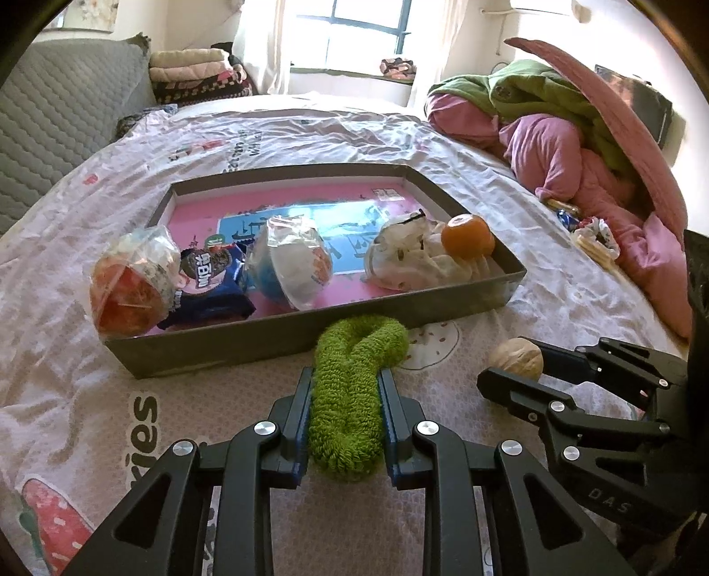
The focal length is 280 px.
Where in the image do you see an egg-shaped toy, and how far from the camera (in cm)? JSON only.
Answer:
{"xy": [126, 288], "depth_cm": 9.6}

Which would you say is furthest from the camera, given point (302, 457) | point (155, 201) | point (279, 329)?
point (155, 201)

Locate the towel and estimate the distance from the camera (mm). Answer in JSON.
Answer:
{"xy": [349, 399], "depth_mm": 97}

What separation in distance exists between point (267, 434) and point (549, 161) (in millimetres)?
723

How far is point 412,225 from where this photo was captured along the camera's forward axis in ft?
0.656

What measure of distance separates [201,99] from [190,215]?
164.0 centimetres

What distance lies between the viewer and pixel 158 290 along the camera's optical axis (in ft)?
0.376

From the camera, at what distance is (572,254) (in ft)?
1.034

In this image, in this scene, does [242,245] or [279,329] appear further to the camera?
[242,245]

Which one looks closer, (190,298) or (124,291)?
(124,291)

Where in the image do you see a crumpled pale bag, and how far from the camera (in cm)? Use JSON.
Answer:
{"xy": [408, 263], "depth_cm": 19.3}

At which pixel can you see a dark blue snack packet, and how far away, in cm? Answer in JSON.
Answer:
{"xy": [210, 284], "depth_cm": 15.1}

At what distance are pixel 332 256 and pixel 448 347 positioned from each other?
11.4cm

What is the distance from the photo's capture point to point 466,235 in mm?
185

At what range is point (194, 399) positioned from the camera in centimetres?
12.6

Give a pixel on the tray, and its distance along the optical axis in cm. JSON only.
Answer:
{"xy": [309, 331], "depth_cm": 14.8}

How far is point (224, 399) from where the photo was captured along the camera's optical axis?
0.129m

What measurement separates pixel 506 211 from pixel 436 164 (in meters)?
0.164

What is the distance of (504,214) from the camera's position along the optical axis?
0.373 meters

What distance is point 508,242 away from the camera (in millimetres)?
288

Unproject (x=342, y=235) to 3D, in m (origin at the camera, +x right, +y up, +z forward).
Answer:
(-0.011, 0.048, 0.248)

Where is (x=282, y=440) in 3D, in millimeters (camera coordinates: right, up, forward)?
(-22, -46, 73)
